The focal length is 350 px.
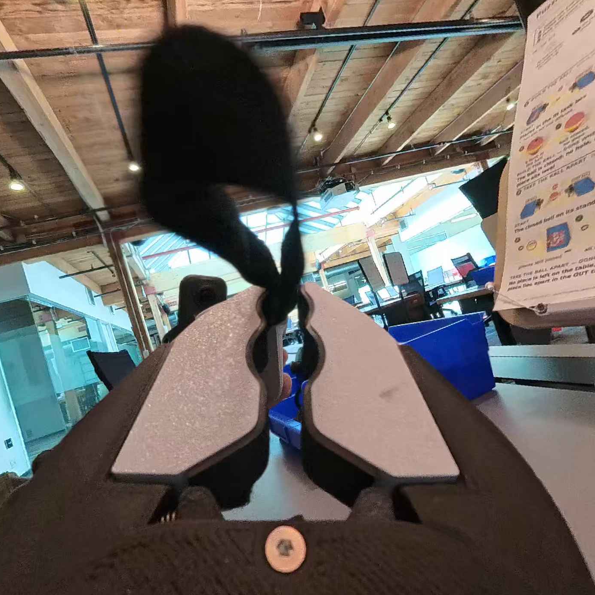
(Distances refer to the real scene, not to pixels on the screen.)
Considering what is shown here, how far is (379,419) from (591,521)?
0.233 m

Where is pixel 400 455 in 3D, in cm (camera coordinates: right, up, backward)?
(2.0, -3.1, -6.7)

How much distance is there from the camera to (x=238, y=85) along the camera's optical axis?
7.0 cm

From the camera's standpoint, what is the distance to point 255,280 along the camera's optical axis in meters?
0.112

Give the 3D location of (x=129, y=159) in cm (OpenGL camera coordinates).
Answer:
(-211.9, 170.3, -431.1)

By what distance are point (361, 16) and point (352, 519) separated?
4.362 metres

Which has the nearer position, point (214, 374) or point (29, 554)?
point (29, 554)

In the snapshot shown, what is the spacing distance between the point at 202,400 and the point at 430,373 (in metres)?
0.055

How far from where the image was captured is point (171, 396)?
3.04 inches

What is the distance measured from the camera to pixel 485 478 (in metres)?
0.064

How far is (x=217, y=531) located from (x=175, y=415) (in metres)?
0.028

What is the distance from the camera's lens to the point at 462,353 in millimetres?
452

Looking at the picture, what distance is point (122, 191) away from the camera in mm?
4955

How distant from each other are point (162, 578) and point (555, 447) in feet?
1.166

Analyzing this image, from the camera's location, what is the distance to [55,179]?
4192 mm

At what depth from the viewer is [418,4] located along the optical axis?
3528 millimetres

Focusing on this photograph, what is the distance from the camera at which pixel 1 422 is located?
418.9 cm

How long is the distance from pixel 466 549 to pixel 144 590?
45 millimetres

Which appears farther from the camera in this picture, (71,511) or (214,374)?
(214,374)

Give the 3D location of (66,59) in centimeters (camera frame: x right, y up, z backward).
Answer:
(-189.8, 193.2, -282.5)
